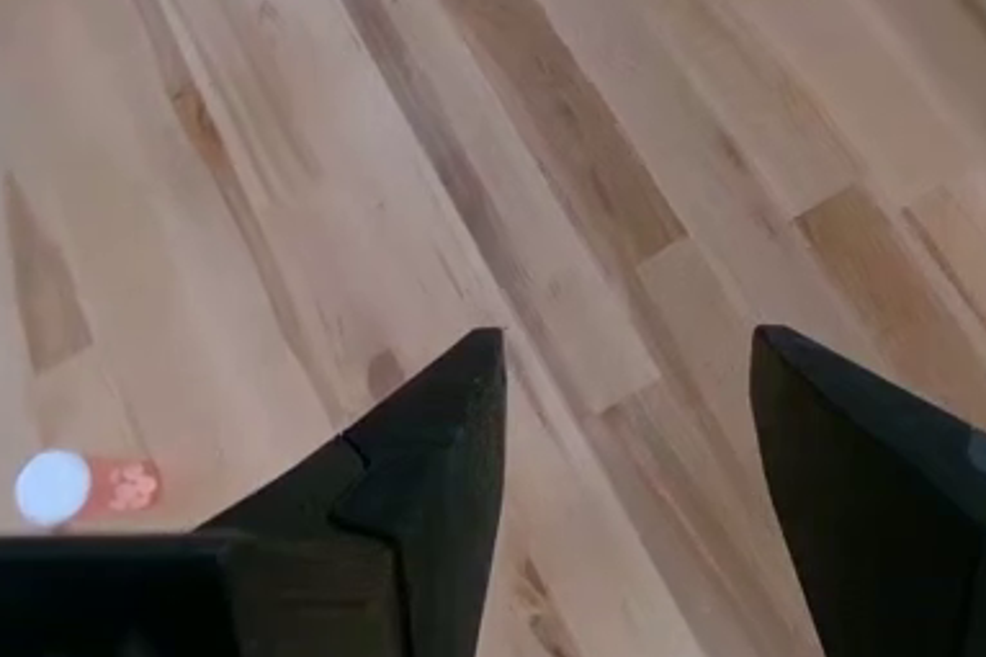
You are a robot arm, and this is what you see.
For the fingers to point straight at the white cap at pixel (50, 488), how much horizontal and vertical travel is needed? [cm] 20.5 to the left; 15.2 down
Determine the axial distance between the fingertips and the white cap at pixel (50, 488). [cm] 16.1
